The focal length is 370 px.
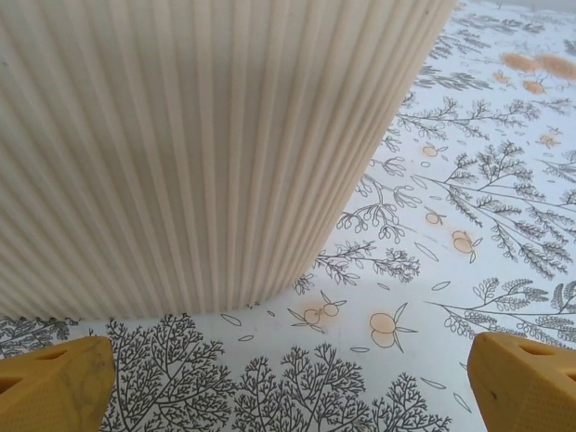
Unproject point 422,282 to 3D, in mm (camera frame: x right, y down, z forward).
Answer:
(62, 31, 171)

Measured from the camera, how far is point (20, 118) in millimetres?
63

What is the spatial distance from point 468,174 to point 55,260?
216mm

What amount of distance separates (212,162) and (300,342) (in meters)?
0.094

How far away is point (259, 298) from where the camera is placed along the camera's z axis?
150mm

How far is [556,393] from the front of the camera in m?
0.065

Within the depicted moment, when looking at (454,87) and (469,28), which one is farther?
(469,28)

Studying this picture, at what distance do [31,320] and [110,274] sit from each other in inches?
2.13

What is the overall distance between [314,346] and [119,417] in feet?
0.241

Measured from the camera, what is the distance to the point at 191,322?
144 millimetres

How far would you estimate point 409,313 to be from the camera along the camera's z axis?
0.160 metres

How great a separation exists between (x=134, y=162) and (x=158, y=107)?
0.049 feet

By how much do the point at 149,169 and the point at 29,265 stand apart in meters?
0.055

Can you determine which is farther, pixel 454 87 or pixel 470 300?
pixel 454 87

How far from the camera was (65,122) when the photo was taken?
0.065 meters

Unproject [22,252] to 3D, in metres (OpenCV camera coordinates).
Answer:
(-0.071, 0.010, 0.095)

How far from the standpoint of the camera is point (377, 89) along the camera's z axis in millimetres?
77

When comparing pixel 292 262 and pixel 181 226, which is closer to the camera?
pixel 181 226

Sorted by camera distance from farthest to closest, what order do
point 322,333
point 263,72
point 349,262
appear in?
point 349,262, point 322,333, point 263,72

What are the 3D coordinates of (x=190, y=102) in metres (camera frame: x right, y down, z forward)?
(-0.018, -0.021, 0.066)

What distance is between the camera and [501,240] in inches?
7.63

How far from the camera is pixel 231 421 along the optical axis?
0.125 metres

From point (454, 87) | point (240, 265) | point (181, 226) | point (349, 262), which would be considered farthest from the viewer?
point (454, 87)
